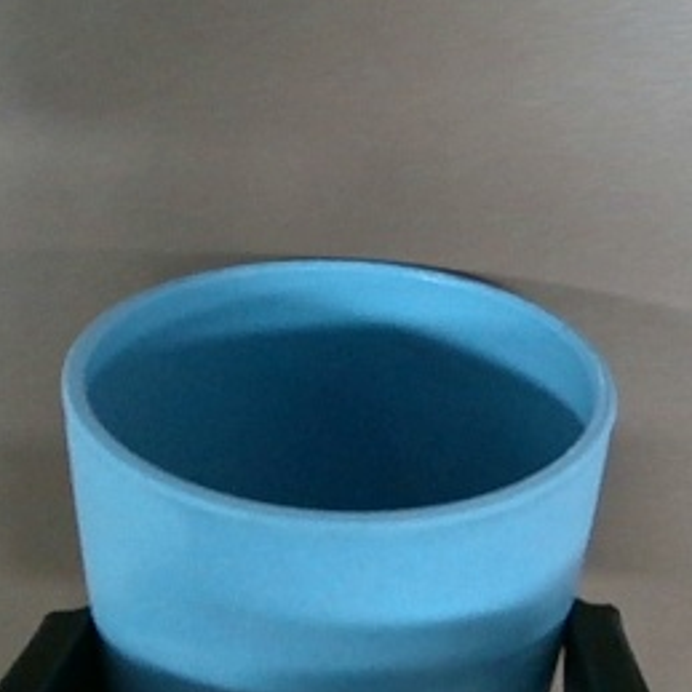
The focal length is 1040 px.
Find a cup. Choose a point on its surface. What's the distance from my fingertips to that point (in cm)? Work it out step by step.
Where the fingertips would meet: at (333, 650), depth ≈ 16.4 cm
Cup: at (337, 458), depth ≈ 18.8 cm
Ahead = object depth - fingertip depth = 18.8 - 16.4 = 2.4 cm
Right of the fingertips ≈ -0.1 cm
Down from the fingertips ≈ -2.6 cm
Total distance = √(ahead² + right² + down²) = √(2.4² + (-0.1)² + (-2.6)²) = 3.5 cm
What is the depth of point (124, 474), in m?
0.12
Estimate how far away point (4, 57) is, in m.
0.17
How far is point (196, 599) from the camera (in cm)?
12.7
